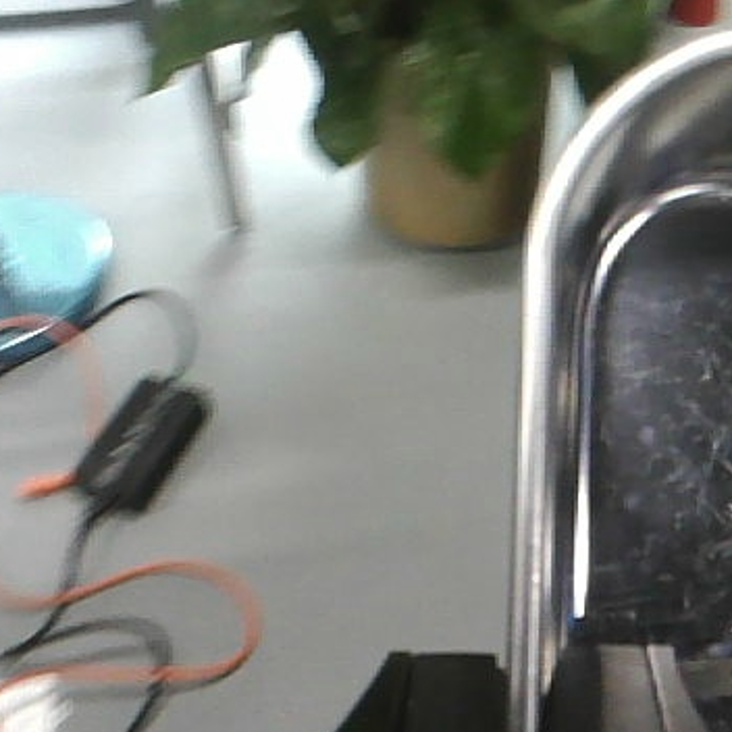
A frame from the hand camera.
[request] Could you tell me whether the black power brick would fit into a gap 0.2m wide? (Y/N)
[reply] Y
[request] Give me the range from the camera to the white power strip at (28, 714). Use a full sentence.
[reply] The distance between the camera and the white power strip at (28, 714) comes out to 1.13m.
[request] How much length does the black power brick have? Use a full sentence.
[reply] The overall length of the black power brick works out to 0.18m.
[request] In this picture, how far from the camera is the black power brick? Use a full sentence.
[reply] The camera is separated from the black power brick by 1.31m.
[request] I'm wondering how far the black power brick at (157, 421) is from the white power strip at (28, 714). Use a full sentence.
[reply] From the white power strip at (28, 714) to the black power brick at (157, 421) it is 0.38m.
